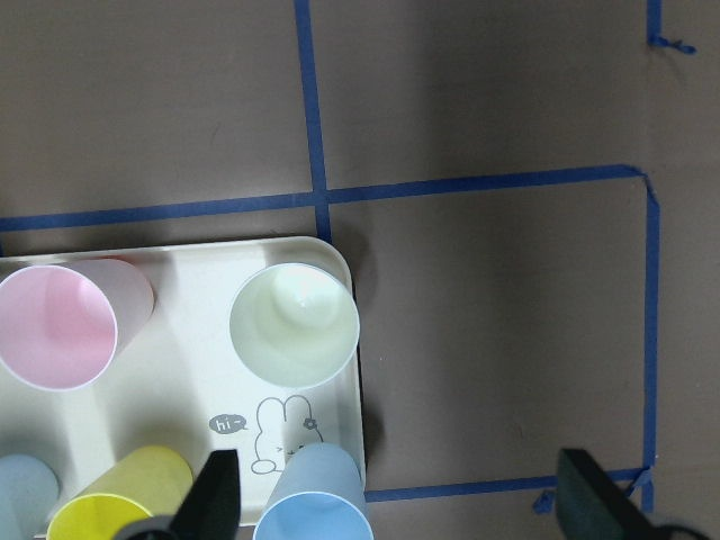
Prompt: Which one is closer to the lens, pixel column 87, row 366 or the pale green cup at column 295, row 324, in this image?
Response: Pixel column 87, row 366.

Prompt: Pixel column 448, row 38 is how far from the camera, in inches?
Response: Approx. 14.0 in.

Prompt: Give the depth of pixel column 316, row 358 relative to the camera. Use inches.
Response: Approx. 14.0 in.

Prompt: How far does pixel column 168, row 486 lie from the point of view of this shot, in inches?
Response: Approx. 14.2 in.

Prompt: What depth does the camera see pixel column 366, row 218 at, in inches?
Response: Approx. 14.8 in.

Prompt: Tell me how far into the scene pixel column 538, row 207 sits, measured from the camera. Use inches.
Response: Approx. 14.8 in.

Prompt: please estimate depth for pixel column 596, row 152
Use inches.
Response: Approx. 14.6 in.

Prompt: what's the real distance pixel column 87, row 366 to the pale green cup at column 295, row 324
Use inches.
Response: Approx. 5.5 in.

